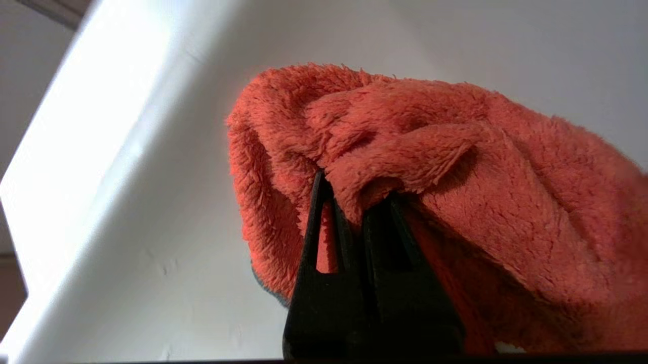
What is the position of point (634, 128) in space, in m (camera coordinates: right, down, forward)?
(0.101, -0.018, 0.105)

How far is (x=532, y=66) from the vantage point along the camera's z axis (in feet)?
0.359

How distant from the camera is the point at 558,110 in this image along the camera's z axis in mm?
111

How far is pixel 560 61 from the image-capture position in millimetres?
108

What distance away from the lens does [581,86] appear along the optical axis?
0.108 m

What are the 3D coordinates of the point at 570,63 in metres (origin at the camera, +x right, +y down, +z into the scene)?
(0.082, -0.040, 0.107)

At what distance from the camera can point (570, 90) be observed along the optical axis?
109mm

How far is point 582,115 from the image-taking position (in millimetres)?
109

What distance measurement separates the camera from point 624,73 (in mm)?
104

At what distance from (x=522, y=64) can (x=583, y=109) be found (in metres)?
0.026

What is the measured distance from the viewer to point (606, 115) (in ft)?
0.351

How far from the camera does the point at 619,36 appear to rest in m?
0.104

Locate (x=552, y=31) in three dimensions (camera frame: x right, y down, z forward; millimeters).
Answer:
(76, -51, 107)
